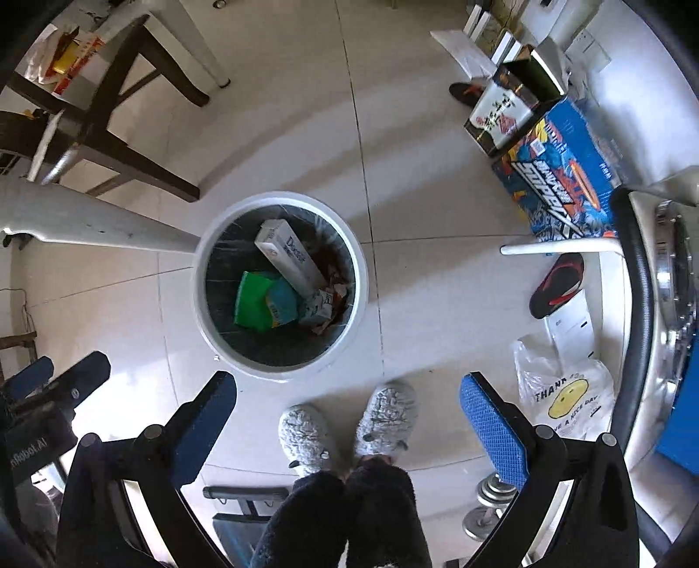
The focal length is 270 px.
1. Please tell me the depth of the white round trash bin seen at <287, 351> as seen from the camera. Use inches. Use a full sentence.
In this image, the depth of the white round trash bin seen at <287, 351> is roughly 15.4 in.
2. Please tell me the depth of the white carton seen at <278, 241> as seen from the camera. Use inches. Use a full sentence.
In this image, the depth of the white carton seen at <278, 241> is roughly 14.4 in.
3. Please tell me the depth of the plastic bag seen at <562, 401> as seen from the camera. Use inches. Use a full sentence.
In this image, the depth of the plastic bag seen at <562, 401> is roughly 18.0 in.
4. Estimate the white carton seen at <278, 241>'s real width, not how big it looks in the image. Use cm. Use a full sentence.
Side to side, the width of the white carton seen at <278, 241> is about 5.6 cm.
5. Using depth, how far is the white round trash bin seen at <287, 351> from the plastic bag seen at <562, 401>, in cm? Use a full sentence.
The vector from the white round trash bin seen at <287, 351> to the plastic bag seen at <562, 401> has a length of 64.0 cm.
